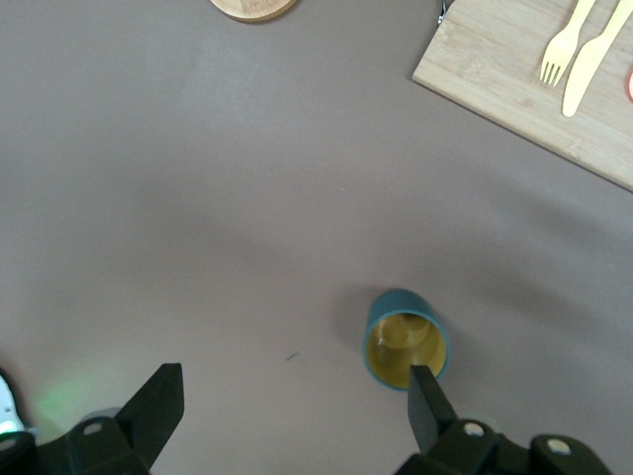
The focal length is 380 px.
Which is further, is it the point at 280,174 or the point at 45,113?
the point at 45,113

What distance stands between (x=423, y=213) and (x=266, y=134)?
21.0 centimetres

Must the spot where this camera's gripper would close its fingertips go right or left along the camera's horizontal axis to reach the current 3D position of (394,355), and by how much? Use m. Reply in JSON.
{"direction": "right", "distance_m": 0.096}

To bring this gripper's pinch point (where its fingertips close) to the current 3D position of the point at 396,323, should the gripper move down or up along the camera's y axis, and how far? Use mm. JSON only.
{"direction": "down", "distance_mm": 33}

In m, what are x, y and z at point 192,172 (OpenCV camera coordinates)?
(-0.161, -0.087, 0.484)

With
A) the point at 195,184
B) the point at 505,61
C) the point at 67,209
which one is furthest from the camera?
the point at 67,209

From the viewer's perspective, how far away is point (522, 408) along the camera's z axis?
1.475 ft

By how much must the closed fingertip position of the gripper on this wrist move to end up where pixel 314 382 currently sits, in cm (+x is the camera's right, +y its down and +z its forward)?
(0.3, 11.7, 32.3)

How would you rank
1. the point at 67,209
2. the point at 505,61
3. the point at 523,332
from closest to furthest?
the point at 505,61 → the point at 523,332 → the point at 67,209

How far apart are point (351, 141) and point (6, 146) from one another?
47.6cm

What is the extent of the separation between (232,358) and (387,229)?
0.261 metres

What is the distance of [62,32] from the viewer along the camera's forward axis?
0.494 metres

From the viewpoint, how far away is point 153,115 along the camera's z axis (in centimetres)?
48.5

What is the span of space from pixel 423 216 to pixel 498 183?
0.089m

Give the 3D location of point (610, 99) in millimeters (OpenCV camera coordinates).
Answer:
(297, -145, 388)

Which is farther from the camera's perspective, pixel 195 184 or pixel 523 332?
pixel 195 184

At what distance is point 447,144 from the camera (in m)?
0.433

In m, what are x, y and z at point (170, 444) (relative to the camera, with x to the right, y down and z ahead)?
(-0.209, 0.284, 0.532)

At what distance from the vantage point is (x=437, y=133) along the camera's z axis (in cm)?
43.3

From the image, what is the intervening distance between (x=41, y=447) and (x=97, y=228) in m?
0.473

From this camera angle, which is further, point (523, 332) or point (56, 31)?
point (56, 31)

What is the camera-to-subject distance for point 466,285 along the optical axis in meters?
0.445

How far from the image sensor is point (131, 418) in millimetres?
114

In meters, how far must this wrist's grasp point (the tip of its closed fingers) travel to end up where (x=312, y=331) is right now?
0.320

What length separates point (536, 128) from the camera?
15.85 inches

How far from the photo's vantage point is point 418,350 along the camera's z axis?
17.36 inches

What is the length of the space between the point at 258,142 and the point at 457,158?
9.23 inches
